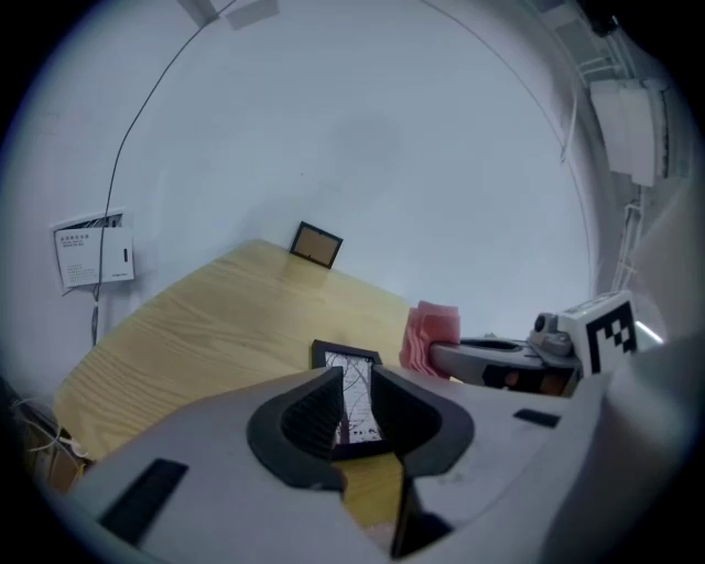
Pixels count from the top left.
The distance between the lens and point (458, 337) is 14.6 centimeters.
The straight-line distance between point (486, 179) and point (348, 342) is 80.2 centimeters.
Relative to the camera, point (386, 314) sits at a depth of 45.4 centimeters.
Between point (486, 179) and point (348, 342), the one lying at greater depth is point (486, 179).
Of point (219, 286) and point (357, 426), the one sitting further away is point (219, 286).
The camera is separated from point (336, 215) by 51.8 centimeters.
